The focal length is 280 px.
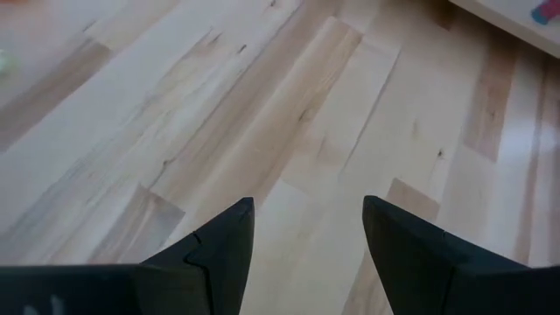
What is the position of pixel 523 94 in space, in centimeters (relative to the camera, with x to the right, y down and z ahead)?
(27.9, -7.6, 32.5)

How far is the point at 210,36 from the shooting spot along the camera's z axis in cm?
27.3

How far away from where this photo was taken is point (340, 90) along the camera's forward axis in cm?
27.6

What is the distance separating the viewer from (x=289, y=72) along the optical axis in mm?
274

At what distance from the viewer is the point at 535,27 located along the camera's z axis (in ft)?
0.992

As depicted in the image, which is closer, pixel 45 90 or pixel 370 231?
pixel 370 231

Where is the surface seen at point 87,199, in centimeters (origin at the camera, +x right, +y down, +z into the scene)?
(-13.6, 2.7, 19.6)

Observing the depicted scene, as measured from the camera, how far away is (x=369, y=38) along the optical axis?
1.027 feet

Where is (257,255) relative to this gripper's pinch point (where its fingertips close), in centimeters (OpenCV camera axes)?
(-2.8, 4.9, 9.3)

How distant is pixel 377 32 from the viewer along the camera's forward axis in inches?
12.57

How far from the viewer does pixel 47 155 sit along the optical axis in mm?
202

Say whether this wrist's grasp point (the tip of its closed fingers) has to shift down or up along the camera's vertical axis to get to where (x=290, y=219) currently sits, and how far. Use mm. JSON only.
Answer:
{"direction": "down", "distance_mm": 26}

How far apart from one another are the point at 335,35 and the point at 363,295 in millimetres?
254

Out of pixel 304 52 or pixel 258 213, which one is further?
pixel 304 52

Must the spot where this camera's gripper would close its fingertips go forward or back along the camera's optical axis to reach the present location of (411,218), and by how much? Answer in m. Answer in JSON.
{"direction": "back", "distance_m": 0.026}

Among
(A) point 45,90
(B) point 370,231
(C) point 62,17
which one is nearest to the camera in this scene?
(B) point 370,231

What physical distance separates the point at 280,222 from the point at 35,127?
0.195 m

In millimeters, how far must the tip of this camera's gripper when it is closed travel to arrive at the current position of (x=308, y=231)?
113

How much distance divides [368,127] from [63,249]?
0.254 meters

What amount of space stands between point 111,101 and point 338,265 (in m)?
0.220

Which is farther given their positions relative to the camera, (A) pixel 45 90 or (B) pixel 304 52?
(B) pixel 304 52

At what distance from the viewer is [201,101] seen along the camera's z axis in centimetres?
24.3

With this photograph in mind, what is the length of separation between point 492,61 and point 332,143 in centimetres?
24.8

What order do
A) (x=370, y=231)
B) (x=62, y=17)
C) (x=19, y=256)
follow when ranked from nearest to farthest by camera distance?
(x=370, y=231), (x=19, y=256), (x=62, y=17)

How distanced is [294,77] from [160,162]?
0.144m

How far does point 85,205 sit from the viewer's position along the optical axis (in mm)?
194

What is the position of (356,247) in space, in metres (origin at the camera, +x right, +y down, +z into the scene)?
(0.057, 0.067, 0.218)
